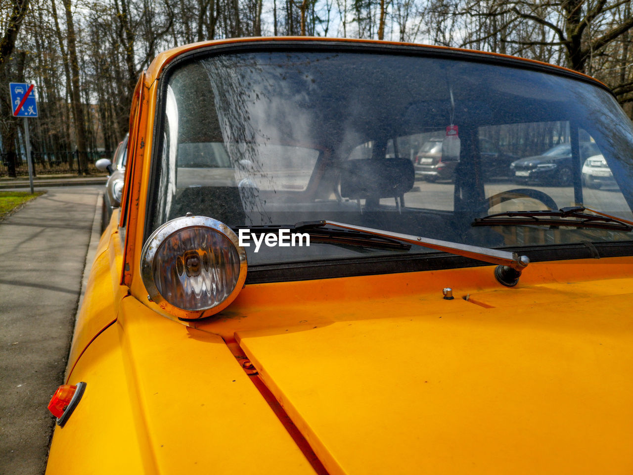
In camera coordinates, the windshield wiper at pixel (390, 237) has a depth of 1.3 metres.
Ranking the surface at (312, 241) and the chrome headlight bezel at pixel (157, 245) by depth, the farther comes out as the surface at (312, 241).
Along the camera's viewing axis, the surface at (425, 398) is 1.0 metres out.
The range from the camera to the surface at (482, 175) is 1.5 metres.
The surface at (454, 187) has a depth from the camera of 1.4 metres.
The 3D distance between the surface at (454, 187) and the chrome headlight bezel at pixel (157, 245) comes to 0.6 metres.
